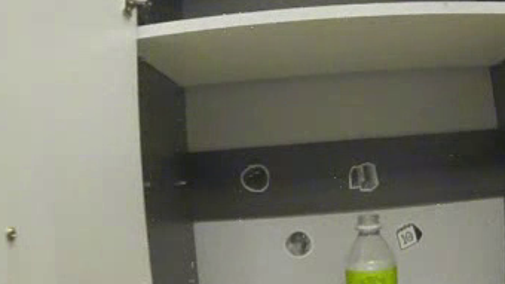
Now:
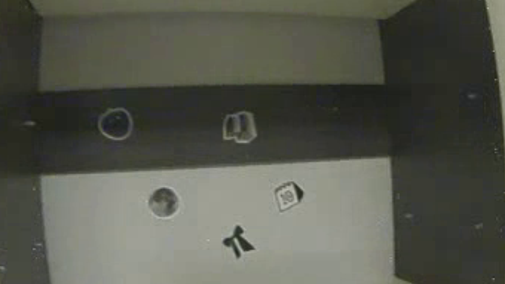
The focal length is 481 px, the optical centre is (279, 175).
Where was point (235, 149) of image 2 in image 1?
[360, 196]
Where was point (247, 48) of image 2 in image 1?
[368, 104]
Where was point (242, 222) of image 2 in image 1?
[367, 260]
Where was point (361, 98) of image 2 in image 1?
[474, 145]
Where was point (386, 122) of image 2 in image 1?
[500, 164]
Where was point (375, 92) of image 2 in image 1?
[487, 138]
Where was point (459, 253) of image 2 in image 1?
out of view
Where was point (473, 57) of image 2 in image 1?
out of view
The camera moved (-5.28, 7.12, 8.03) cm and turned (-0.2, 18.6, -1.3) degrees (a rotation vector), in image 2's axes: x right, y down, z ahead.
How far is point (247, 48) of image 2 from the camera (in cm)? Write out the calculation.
Same point in image 1: (368, 104)
Lens distortion: too large to triangulate
Estimated depth ≈ 62.1 cm
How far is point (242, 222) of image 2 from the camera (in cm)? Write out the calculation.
Same point in image 1: (367, 260)
Lens distortion: too large to triangulate
Estimated depth ≈ 62.9 cm
